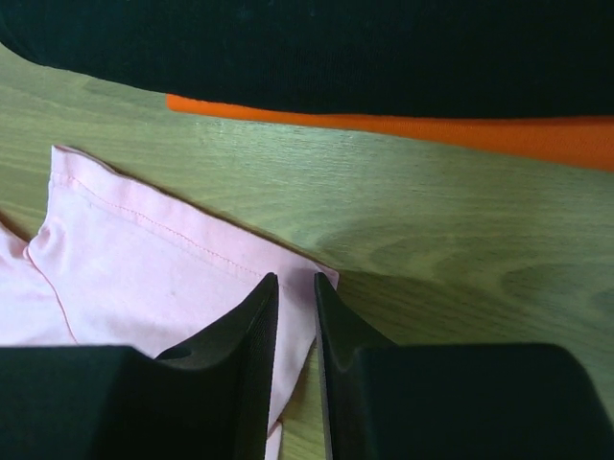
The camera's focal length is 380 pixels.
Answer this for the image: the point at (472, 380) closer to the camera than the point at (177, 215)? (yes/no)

yes

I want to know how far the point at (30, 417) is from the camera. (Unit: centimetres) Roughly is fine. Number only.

3

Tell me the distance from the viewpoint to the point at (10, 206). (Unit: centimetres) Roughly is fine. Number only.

23

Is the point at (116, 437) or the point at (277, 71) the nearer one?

point at (116, 437)

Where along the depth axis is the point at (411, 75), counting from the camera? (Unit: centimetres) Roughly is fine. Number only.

9

